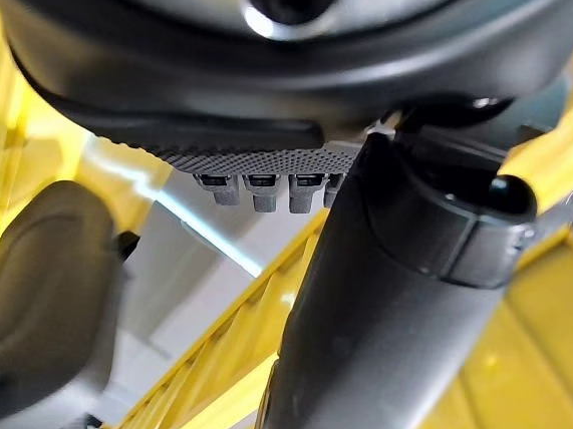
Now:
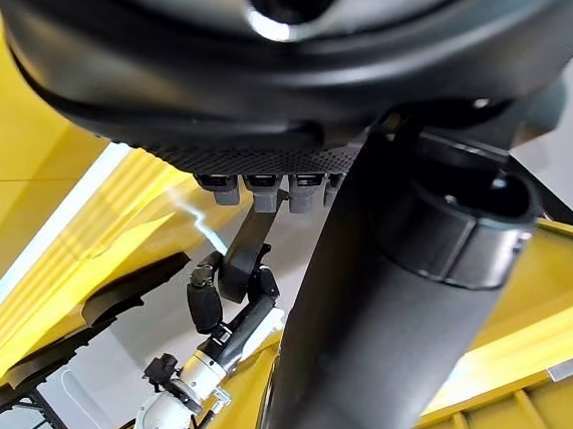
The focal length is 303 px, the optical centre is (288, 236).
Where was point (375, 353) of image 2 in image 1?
moved
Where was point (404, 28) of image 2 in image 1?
on the gripper
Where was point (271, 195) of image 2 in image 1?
on the gripper
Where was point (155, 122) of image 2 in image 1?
on the gripper
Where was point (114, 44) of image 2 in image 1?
on the gripper
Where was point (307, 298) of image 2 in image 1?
on the gripper
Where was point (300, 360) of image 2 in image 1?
on the gripper
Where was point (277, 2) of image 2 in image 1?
on the gripper
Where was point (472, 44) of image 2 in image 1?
on the gripper
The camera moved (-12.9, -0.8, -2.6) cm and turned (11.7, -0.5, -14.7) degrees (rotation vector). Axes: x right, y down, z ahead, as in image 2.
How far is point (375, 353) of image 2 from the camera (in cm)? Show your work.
In image 1: it moved, so can't triangulate
Estimated depth ~ 6.4 cm
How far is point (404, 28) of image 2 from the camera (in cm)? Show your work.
In image 1: it moves with the camera, so can't triangulate
Estimated depth ~ 4.2 cm
